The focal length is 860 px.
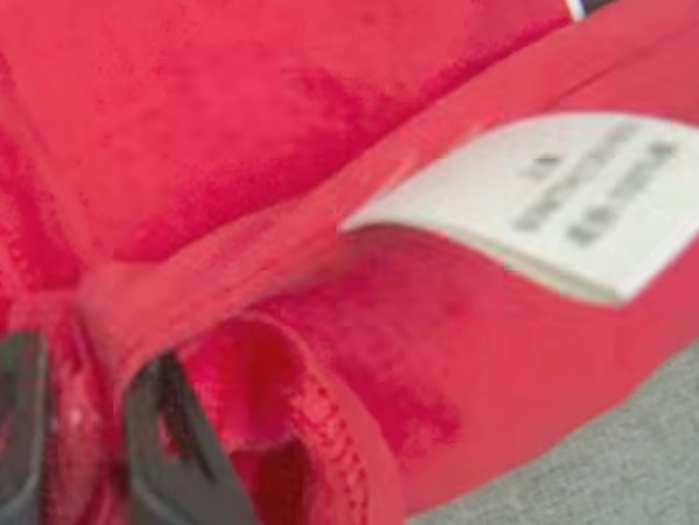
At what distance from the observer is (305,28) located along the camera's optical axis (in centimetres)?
15.4

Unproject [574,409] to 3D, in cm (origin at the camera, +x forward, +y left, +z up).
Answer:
(16.2, -3.6, -2.5)

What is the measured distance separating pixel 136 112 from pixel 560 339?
7.9 cm

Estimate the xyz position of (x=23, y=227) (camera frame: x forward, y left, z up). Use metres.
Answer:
(0.117, 0.046, 0.006)

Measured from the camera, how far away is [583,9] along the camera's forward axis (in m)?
0.190

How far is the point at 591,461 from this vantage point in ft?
0.559

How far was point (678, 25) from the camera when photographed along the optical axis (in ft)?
0.616

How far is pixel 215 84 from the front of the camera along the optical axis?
142 millimetres

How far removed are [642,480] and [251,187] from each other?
0.301 feet

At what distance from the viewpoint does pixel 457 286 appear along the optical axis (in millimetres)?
146

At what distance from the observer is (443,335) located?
0.143 meters

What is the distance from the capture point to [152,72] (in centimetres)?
13.7

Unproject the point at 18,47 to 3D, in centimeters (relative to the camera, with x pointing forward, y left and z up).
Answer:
(12.5, 4.9, 3.4)

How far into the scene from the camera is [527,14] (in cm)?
18.2
